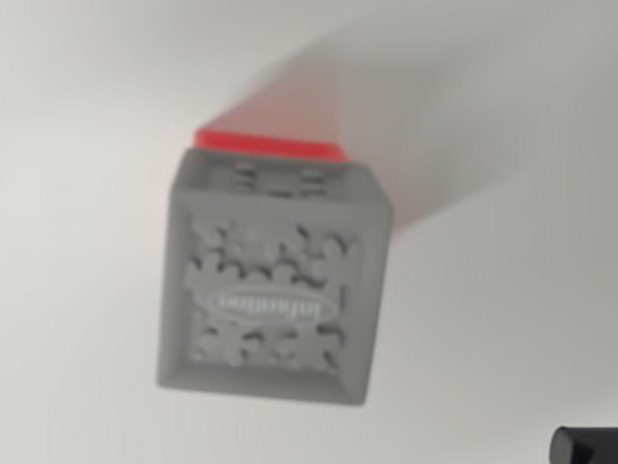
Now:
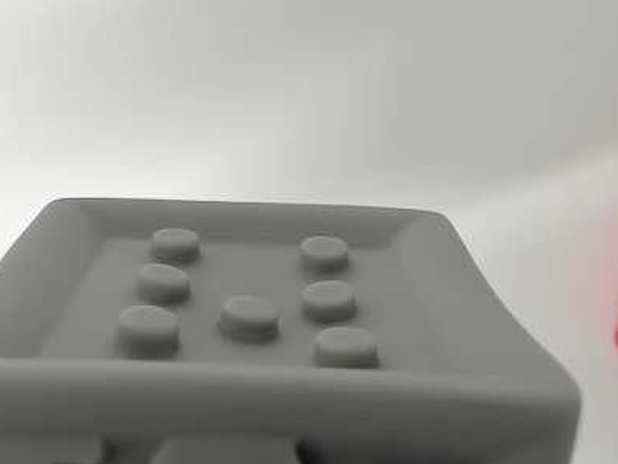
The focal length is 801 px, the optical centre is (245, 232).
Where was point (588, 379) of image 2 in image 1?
hidden
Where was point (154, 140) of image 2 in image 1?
out of view
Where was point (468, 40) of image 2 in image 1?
[16, 53]
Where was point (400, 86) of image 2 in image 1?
out of view
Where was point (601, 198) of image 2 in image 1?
[143, 160]
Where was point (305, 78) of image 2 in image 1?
out of view
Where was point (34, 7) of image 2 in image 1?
out of view
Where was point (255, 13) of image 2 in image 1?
out of view
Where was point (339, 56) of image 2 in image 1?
out of view
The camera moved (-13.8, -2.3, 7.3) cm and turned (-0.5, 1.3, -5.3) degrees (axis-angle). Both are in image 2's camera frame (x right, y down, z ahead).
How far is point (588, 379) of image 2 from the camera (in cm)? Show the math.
Match in image 1: hidden, so can't triangulate
Estimated depth ~ 23.5 cm
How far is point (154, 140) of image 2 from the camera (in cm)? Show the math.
Match in image 1: out of view, so can't triangulate
Estimated depth ~ 21.6 cm
